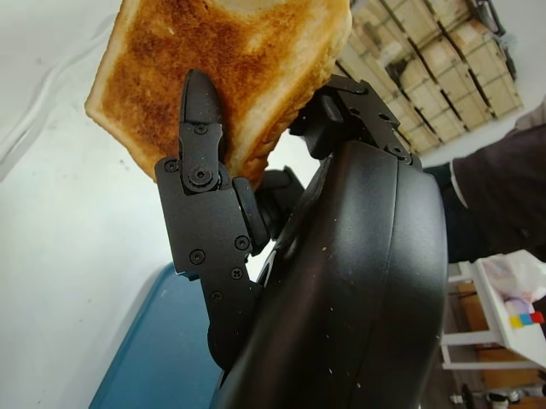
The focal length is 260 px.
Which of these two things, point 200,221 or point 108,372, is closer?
point 200,221

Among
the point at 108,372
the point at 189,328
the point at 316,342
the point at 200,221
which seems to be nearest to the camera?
the point at 316,342

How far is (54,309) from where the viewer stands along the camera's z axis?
0.17 meters

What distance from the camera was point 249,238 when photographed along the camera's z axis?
7.5 cm

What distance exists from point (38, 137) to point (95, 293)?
0.15 meters

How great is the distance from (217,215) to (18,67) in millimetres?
303

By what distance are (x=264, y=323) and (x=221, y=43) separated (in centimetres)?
9.7

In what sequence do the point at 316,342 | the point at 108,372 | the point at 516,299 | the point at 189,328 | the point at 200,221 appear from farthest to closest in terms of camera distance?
the point at 516,299 → the point at 189,328 → the point at 108,372 → the point at 200,221 → the point at 316,342

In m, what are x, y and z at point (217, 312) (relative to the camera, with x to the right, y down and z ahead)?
(-0.012, 0.030, 0.068)

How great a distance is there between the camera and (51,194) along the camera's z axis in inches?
8.16

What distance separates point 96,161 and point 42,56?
131 millimetres

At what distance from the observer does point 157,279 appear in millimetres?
223

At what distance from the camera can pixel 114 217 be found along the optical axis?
228mm

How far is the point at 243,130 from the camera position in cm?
9.6

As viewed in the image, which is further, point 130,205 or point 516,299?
point 516,299

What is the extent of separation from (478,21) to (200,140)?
178.1 centimetres

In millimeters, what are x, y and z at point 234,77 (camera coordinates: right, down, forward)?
(-11, -46, 96)

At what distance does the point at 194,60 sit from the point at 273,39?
0.103 feet

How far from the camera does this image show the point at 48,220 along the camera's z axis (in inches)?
7.78

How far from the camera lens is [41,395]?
0.15 meters

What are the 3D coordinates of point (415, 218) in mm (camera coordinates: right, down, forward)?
(40, 5, 67)

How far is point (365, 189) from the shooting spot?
68 millimetres

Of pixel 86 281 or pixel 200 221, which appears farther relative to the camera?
pixel 86 281
